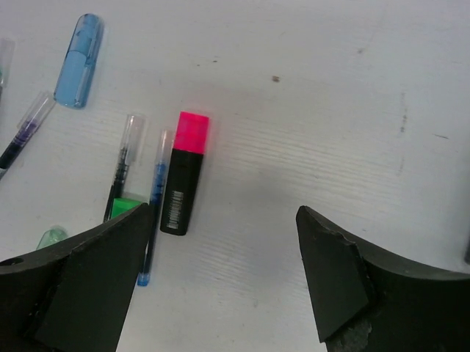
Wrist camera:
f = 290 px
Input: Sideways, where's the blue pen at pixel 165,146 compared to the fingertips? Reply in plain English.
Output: Taken left-right from the claw, the blue pen at pixel 165,146 is located 5.7 cm to the left.
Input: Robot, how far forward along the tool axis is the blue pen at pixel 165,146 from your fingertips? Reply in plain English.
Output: The fingertips would draw even with the blue pen at pixel 165,146 after a forward move of 10.5 cm.
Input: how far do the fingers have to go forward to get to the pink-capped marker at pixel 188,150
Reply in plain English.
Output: The pink-capped marker at pixel 188,150 lies ahead of the gripper tips, along the gripper axis, by 8.9 cm.
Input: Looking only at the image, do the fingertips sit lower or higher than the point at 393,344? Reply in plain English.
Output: The fingertips are higher in the image.
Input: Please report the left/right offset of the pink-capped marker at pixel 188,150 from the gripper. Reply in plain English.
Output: Laterally, the pink-capped marker at pixel 188,150 lies away from the gripper tips by 3.3 cm to the left.
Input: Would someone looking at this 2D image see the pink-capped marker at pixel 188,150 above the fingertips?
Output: Yes.
